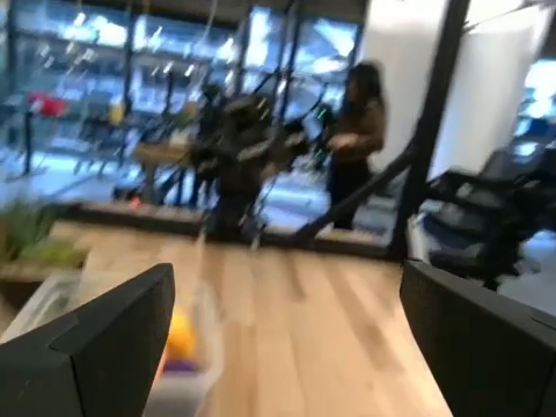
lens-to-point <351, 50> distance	4.51 m
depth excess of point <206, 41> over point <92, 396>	4.17 m
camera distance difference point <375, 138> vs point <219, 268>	1.72 m
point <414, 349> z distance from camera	0.50 m
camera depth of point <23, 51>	3.80 m
